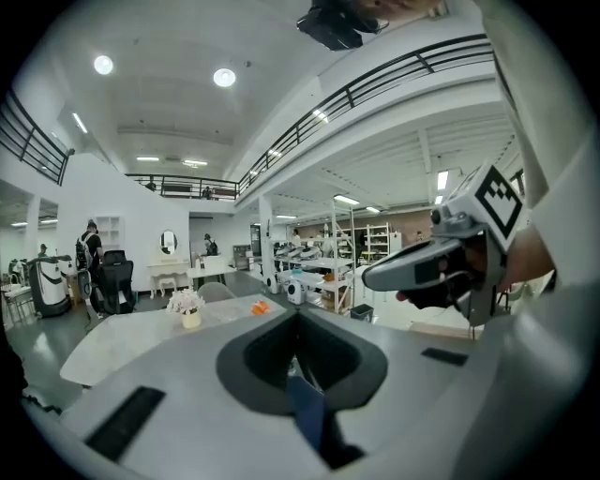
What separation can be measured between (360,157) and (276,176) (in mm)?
1759

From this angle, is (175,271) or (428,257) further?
(175,271)

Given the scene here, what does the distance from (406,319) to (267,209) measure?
146.71 inches

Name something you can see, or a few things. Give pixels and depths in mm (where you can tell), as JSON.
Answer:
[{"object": "blue chair", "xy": [307, 416]}, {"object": "small flower vase", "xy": [190, 308], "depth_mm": 560}, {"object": "pale table", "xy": [141, 331]}]

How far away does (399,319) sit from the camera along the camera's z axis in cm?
194.0

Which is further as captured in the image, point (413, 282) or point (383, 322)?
point (383, 322)

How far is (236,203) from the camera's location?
5.075 metres

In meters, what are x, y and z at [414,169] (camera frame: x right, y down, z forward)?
(2.543, -1.558, 2.422)

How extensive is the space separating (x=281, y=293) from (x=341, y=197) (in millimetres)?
2862

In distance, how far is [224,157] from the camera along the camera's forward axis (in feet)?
21.316

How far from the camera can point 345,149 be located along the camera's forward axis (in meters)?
1.690

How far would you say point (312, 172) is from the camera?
2.384 meters

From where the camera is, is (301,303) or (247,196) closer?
(301,303)

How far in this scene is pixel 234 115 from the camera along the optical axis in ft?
13.261

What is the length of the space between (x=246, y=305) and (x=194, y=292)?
14.25 inches

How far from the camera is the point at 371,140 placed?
1.446 meters

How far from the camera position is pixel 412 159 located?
2.090 m

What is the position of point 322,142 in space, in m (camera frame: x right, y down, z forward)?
(0.351, -1.492, 1.920)
